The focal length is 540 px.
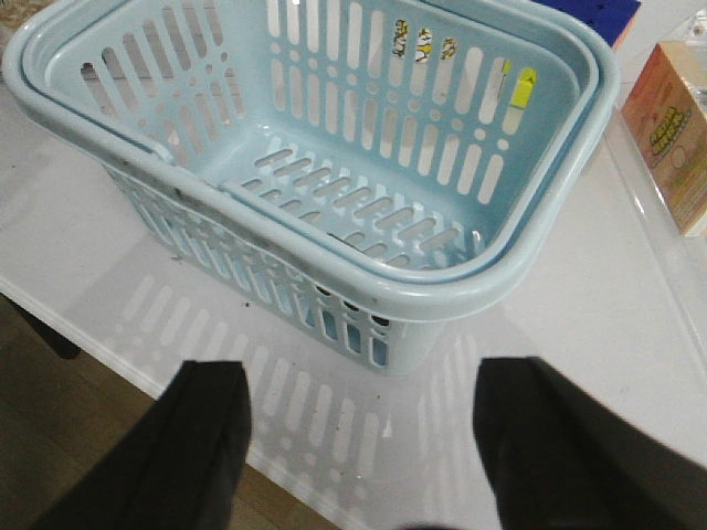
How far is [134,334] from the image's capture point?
16.44 inches

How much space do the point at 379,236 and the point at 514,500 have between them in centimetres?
37.5

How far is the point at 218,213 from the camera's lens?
0.25 m

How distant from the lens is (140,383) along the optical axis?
39.7 cm

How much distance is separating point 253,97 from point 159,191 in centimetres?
25.4

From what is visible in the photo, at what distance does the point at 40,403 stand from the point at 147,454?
1407 mm

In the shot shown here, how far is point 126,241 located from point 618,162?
1.486ft

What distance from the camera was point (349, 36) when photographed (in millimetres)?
414

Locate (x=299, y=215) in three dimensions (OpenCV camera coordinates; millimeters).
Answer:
(-44, -31, 471)

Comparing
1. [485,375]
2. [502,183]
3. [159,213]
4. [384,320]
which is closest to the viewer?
[485,375]

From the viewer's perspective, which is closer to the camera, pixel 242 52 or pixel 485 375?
pixel 485 375

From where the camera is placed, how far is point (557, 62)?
1.092 feet

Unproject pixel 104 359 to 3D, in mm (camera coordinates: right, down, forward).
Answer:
(-183, 80, 408)

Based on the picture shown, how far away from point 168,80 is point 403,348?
27.3 cm

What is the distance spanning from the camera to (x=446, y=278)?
9.06 inches

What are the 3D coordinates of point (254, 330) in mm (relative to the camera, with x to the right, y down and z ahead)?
(-74, 61, 419)

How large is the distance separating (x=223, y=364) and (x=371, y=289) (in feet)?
0.41

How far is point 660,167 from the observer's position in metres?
0.49

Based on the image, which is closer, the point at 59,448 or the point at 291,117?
the point at 291,117

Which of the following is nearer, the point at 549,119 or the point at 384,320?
the point at 384,320

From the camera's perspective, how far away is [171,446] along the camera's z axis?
8.5cm

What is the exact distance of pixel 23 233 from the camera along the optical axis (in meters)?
0.47

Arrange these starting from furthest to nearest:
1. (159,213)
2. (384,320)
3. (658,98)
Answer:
1. (658,98)
2. (159,213)
3. (384,320)
